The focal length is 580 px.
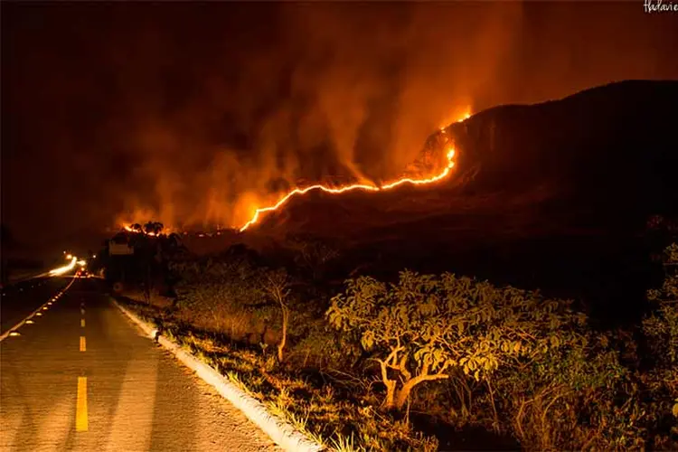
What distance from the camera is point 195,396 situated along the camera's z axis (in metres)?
9.01

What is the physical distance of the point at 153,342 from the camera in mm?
15875

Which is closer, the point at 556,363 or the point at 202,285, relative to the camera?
the point at 556,363

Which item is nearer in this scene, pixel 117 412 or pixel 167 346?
pixel 117 412

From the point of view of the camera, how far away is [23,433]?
6898 mm

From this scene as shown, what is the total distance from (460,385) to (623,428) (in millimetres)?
3802

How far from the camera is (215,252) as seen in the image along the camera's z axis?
63.0m

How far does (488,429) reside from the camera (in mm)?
11578

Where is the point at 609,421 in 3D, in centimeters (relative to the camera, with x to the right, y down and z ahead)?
(477, 345, 1021)

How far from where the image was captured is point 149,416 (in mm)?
7762

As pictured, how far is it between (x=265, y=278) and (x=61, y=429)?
502 inches

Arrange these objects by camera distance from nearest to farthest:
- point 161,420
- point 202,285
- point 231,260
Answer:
point 161,420 < point 202,285 < point 231,260

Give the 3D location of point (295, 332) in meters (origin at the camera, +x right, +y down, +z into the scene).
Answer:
(-1.46, 3.54, 19.33)

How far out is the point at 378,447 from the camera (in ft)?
20.9

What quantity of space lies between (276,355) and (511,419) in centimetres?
746

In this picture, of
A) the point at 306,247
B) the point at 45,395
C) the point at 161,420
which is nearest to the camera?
the point at 161,420

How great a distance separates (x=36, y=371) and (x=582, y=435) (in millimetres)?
10195

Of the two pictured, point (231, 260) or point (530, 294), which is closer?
point (530, 294)

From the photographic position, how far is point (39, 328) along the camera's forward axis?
1942cm

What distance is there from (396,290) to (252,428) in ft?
12.5

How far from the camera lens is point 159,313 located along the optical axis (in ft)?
84.1

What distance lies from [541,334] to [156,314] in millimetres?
19038

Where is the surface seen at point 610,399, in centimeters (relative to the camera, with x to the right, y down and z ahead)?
(502, 320, 1071)
